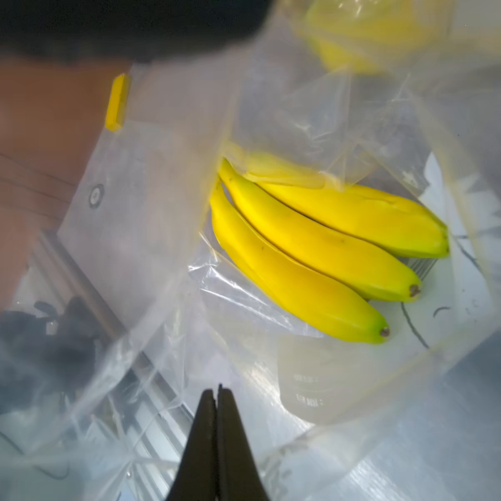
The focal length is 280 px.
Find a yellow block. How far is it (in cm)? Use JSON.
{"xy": [116, 110], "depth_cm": 46.2}
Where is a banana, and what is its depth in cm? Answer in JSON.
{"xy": [314, 296], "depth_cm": 17.8}
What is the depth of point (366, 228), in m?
0.18
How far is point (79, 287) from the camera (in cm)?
43.9
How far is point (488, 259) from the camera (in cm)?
17.1
